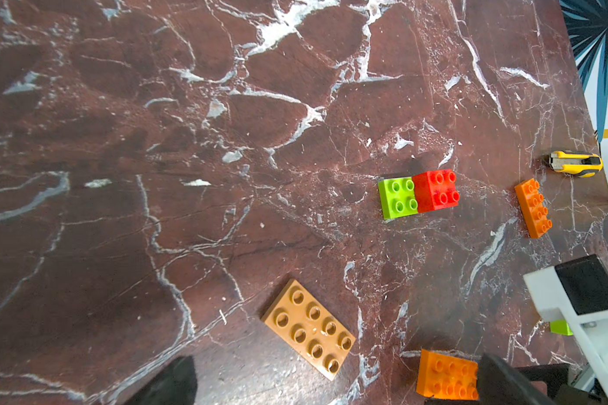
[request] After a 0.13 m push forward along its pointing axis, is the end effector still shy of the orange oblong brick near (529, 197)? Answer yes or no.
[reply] yes
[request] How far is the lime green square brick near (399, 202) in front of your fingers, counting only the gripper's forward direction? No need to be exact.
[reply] 16 cm
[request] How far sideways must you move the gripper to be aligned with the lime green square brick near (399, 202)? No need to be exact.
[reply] right by 5 cm
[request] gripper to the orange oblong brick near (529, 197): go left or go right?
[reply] right
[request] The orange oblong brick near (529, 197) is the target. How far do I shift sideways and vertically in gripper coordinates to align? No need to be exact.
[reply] right by 24 cm; down by 7 cm
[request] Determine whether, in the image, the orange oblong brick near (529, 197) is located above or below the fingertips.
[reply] above
